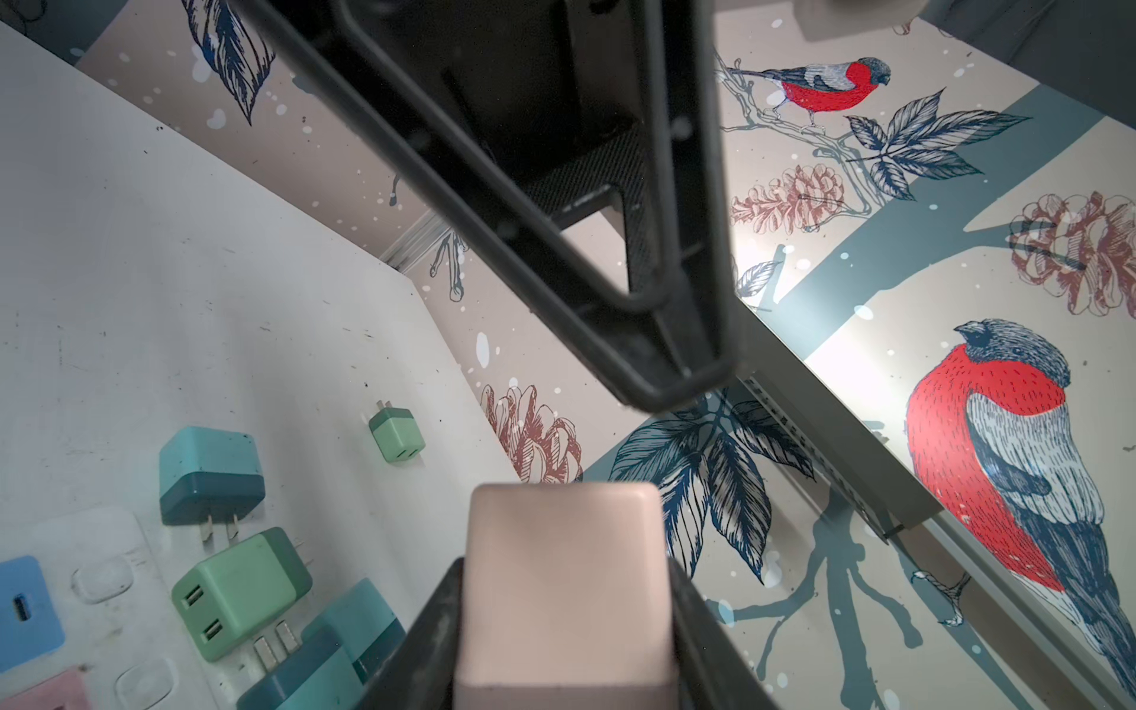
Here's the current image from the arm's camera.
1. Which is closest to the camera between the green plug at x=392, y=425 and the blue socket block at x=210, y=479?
The blue socket block is nearer the lens.
